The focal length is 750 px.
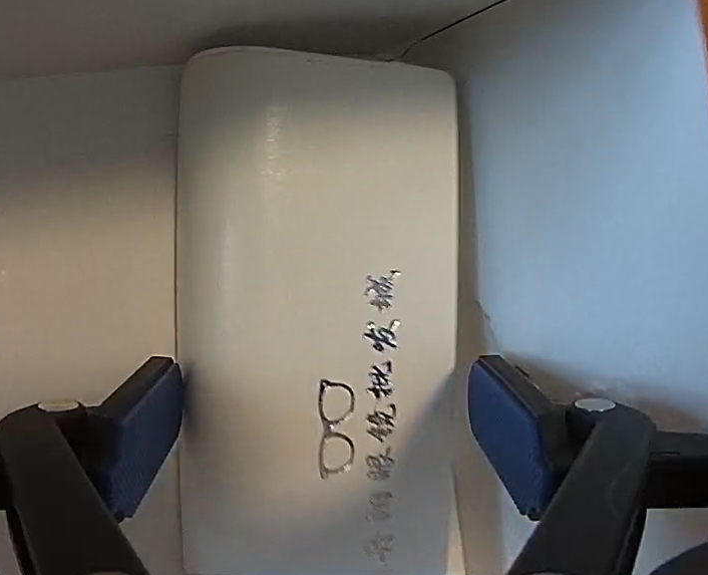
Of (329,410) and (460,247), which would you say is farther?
(460,247)

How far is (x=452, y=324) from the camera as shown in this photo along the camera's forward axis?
0.165 metres

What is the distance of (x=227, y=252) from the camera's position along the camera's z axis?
0.151 metres

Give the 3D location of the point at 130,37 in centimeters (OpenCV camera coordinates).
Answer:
(-4.6, -5.0, 14.2)

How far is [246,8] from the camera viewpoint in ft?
0.433

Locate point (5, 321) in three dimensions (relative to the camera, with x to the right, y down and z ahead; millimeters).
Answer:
(-81, 10, 161)

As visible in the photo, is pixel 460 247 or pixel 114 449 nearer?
pixel 114 449

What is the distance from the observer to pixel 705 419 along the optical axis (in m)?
0.128

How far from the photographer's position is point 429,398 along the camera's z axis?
0.538 feet

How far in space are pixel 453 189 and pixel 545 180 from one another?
21mm

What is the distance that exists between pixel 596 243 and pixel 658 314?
0.020 metres

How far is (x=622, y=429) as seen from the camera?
0.313 feet

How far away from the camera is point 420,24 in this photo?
15.8cm

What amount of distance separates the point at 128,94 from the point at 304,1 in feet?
0.199

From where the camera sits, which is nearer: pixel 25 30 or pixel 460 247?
pixel 25 30

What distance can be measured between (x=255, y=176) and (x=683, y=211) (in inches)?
3.30

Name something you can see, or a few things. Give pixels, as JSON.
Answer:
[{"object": "white glasses case", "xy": [318, 289]}]

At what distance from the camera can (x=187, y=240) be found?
0.159 metres
